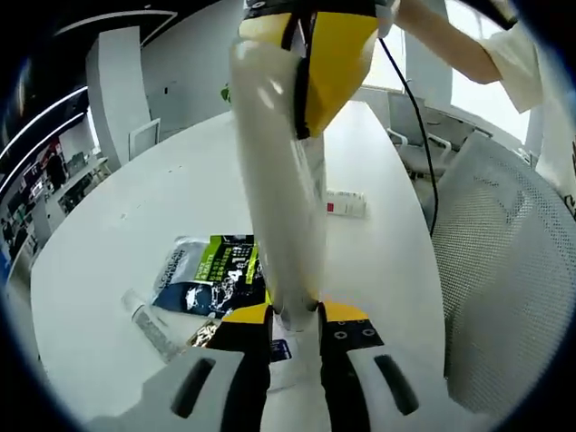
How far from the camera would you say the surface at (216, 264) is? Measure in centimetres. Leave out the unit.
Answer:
21.7
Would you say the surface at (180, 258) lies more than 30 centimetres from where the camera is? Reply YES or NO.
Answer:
NO
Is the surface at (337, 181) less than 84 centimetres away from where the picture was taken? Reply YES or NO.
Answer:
YES
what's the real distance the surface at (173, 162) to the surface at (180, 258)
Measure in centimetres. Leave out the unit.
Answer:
46.1
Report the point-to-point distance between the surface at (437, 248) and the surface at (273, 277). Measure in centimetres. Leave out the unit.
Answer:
24.7
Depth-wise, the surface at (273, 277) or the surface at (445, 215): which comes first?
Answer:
surface at (273, 277)
